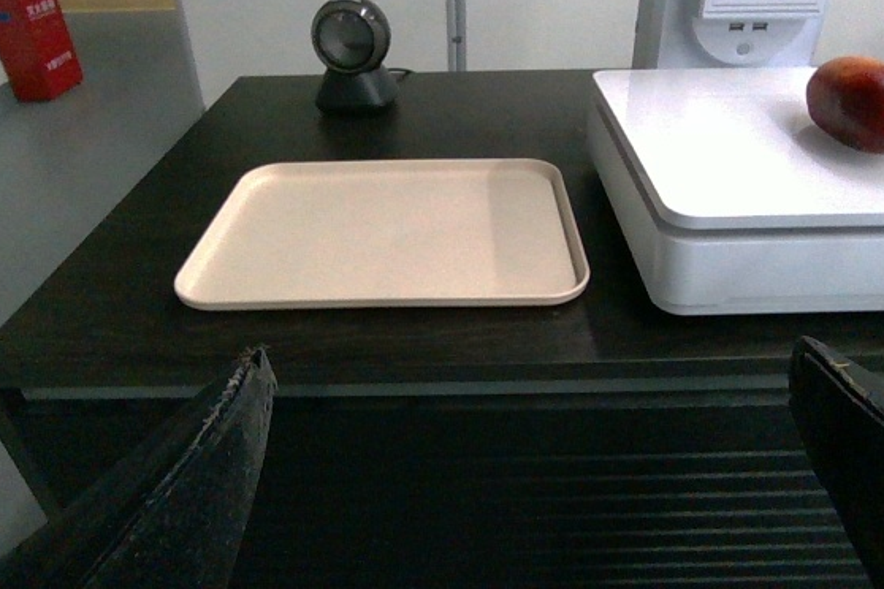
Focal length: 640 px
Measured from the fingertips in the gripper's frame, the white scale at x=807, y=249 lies 19.5 centimeters right, 14.0 centimeters down and 24.7 centimeters forward.
